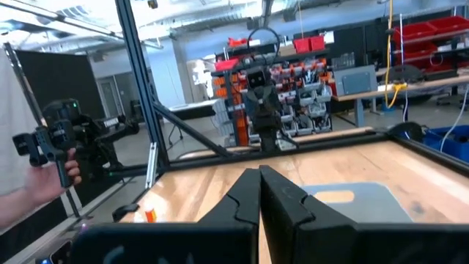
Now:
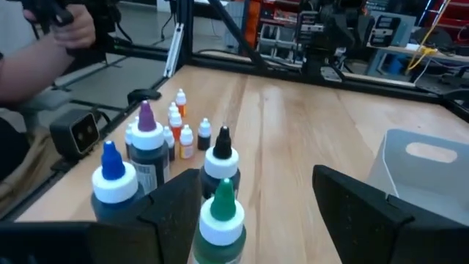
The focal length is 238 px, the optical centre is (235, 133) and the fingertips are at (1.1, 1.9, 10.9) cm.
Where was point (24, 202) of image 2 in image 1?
out of view
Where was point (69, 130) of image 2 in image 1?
[49, 259]
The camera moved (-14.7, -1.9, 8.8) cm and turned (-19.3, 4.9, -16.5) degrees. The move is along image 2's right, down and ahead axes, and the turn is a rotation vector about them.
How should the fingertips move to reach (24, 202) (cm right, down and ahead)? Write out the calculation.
Same point in image 1: out of view, so can't triangulate
Depth by eye ≈ 23.9 cm
Right of the camera ≈ -21.5 cm
Down from the camera ≈ 7.0 cm
Offset = (right, down, depth) - fingertips = (-21.5, 7.0, 23.9) - (1.1, 1.9, 10.9) = (-22.6, 5.1, 13.0) cm
Would closing now pinch that exact spot? no
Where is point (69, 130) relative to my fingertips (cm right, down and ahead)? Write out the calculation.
Same point in image 1: (49, 259)
Lens distortion: small
Corrected for the turn = (49, 259) rotated by (19.3, -4.9, 16.5) degrees = (13, 117)
Parallax in x = 13 - 69 = -56 px
Pixels from centre = 13 - 235 = -222 px
Depth = (focal length · move right - pixels from centre · move ahead) / parallax = (238 · (-14.7) - (-222) · 8.8) / (-56) = (-3498.6 - (-1953.6)) / (-56) = -1545 / (-56) = 27.6 cm
Right of the camera ≈ -19.5 cm
Down from the camera ≈ -0.4 cm
Offset = (right, down, depth) - fingertips = (-19.5, -0.4, 27.6) - (1.1, 1.9, 10.9) = (-20.6, -2.3, 16.7) cm
Would closing now pinch that exact spot? no
